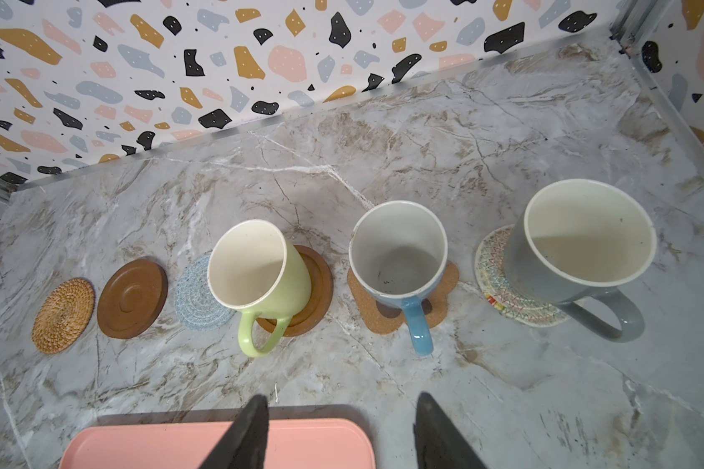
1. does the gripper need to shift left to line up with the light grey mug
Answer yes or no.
no
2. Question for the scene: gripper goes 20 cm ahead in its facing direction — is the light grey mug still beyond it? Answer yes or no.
no
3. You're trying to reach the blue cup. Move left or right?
right
